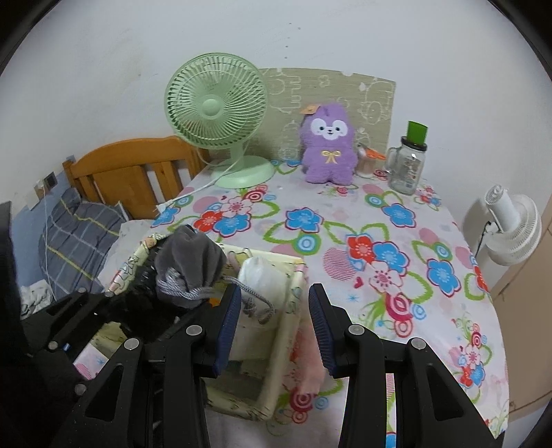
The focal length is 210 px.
<question>What's the range from the camera to point (321, 72)?</question>
<answer>roughly 17.1 inches</answer>
<question>From where this photo was taken, how far away is point (101, 253)?</question>
<answer>roughly 25.1 inches</answer>
<question>Tell me the distance from the viewpoint to point (222, 350).</question>
<answer>roughly 3.0 inches</answer>
<question>camera to point (283, 242) distance pls</question>
<answer>roughly 14.4 inches</answer>
